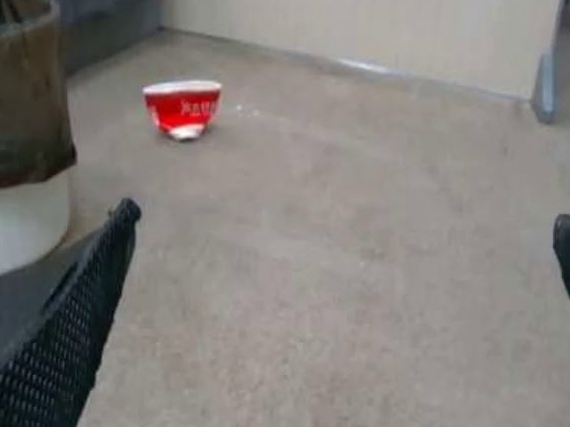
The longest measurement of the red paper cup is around 0.138 metres.
